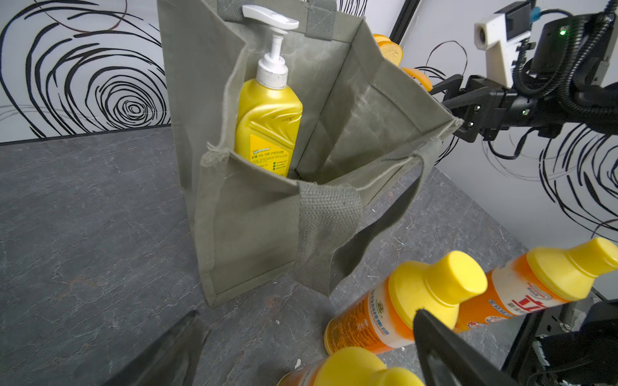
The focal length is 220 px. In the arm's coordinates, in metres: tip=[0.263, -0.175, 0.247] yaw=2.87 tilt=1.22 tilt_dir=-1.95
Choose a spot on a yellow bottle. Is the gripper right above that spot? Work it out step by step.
Yellow bottle: at (374, 325)
Going straight down, the gripper lands at: (255, 372)
Error right in the image ≈ 0.089 m
Error up in the image ≈ 0.022 m
Image right, in the arm's axes = (cos(yaw), sin(yaw)) = (cos(2.87), sin(2.87)) = (-0.963, 0.268)
Image up, in the arm's axes = (-sin(yaw), cos(yaw)) = (-0.268, -0.963)
Move = error right × image right + error up × image up = 0.089 × (-0.963, 0.268) + 0.022 × (-0.268, -0.963) = (-0.092, 0.003) m
Goal = tip + move = (0.263, -0.175) + (-0.092, 0.003) = (0.171, -0.172) m
Distance to move = √((-0.092)² + 0.003²) = 0.092 m
Lined up (within 0.02 m)? 0.092 ≥ 0.02, so no
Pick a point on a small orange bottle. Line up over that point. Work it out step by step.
Small orange bottle: at (550, 276)
Going straight down, the gripper lands at: (255, 372)
Error right in the image ≈ 0.274 m
Error up in the image ≈ 0.062 m
Image right, in the arm's axes = (cos(yaw), sin(yaw)) = (cos(2.87), sin(2.87)) = (-0.963, 0.268)
Image up, in the arm's axes = (-sin(yaw), cos(yaw)) = (-0.268, -0.963)
Move = error right × image right + error up × image up = 0.274 × (-0.963, 0.268) + 0.062 × (-0.268, -0.963) = (-0.280, 0.014) m
Goal = tip + move = (0.263, -0.175) + (-0.280, 0.014) = (-0.017, -0.161) m
Distance to move = √((-0.280)² + 0.014²) = 0.280 m
Lined up already (within 0.02 m)? 0.280 ≥ 0.02, so no
